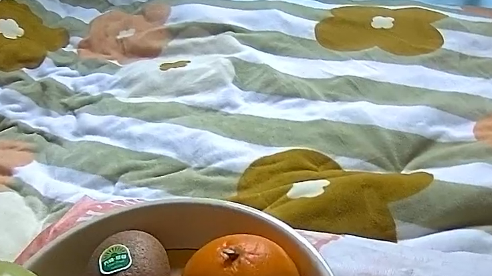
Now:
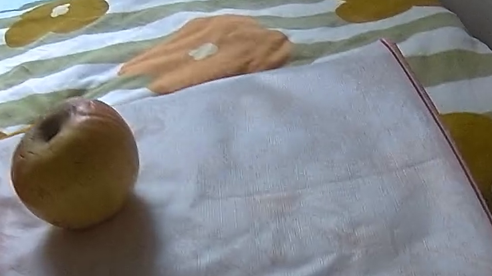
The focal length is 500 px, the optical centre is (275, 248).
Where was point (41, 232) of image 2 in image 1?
out of view
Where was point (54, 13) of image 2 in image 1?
[375, 23]
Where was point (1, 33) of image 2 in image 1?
[309, 24]
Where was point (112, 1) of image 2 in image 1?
[446, 33]
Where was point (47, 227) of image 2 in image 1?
out of view
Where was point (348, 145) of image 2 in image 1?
out of view
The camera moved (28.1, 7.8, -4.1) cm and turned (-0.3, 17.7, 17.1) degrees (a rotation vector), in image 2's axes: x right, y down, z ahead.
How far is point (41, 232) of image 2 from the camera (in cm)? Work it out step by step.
Same point in image 1: out of view, so can't triangulate
Depth ≈ 26.9 cm
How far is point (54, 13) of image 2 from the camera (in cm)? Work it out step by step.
Same point in image 1: (375, 23)
Lens distortion: too large to triangulate
Depth ≈ 97.3 cm
